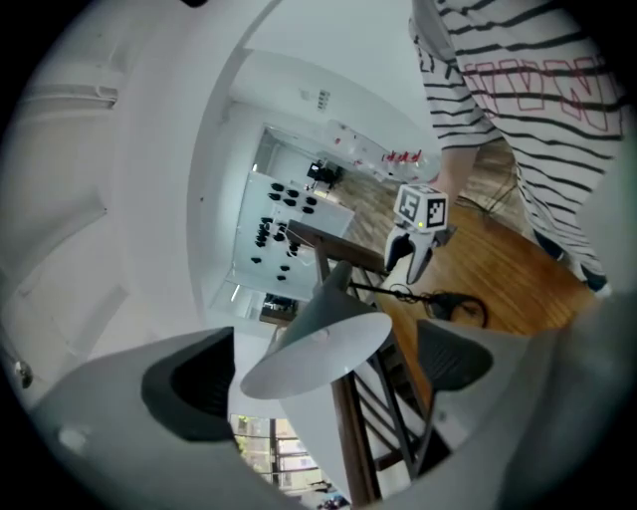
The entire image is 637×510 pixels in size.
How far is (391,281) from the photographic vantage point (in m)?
0.769

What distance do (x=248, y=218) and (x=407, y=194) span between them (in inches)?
144.70

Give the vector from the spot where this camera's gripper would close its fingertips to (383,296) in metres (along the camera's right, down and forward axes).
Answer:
(0.334, 0.198, 0.693)

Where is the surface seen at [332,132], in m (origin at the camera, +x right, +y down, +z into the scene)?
(0.134, -1.742, 1.846)

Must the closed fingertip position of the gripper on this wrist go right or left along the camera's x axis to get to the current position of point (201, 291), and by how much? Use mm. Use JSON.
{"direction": "left", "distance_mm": 1892}

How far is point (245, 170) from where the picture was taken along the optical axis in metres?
2.679

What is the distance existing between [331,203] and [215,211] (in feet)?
8.992

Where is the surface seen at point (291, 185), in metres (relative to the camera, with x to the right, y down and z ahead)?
(-0.708, -1.452, 3.068)

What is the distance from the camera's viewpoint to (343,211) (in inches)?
138.54

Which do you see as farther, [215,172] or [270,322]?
[215,172]

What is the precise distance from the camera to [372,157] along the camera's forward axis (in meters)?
2.046

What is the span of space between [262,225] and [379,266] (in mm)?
2893

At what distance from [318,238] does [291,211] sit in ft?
7.221

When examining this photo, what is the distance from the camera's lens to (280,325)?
85.73 inches

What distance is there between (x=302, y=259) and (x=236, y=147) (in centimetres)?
306.8

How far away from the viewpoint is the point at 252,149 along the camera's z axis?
2.483m

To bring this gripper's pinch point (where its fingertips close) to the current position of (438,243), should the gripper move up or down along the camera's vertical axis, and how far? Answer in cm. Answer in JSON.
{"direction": "up", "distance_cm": 7.1}

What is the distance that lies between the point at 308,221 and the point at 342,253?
2.224 meters

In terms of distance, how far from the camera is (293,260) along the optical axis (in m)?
4.051

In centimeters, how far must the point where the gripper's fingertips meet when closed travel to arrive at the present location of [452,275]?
59.7

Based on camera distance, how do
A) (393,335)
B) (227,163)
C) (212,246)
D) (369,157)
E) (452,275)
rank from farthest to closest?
(212,246) → (227,163) → (369,157) → (393,335) → (452,275)

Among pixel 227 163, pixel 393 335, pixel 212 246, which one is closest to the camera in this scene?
pixel 393 335

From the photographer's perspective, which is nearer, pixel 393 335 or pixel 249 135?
pixel 393 335

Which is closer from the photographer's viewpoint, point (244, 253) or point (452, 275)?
point (452, 275)

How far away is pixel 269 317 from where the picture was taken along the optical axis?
6.617 feet

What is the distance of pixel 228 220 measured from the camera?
3.174 m

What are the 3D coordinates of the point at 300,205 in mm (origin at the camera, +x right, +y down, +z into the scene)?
(-535, -1062, 3297)
